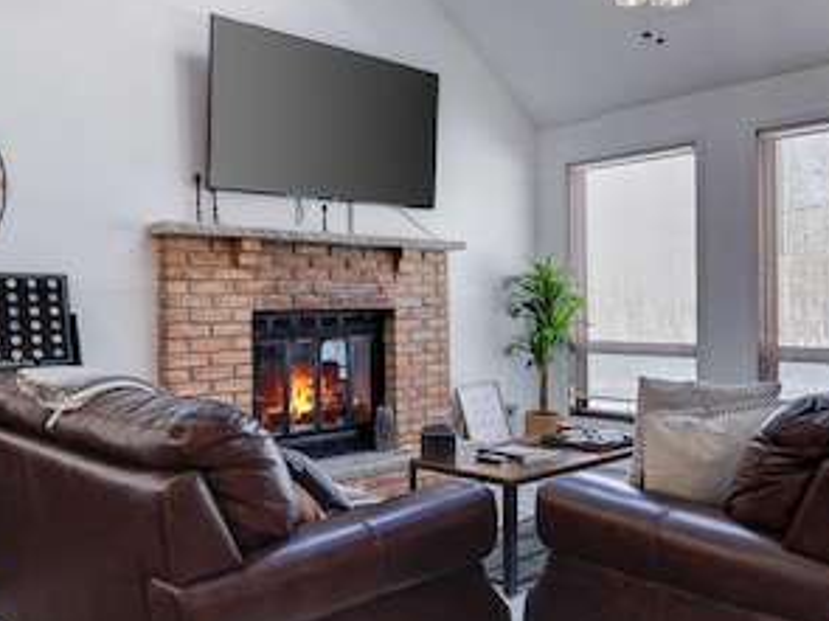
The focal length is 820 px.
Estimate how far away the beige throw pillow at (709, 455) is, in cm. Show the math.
Edge pixels: (641, 421), (768, 420)
Physical span ≈ 33.8 cm
Apparent span = √((768 − 641)² + (421 − 420)²) = 127 px
Distance = focal length × physical span / apparent span = 820 × 33.8 / 127 = 218.2 cm
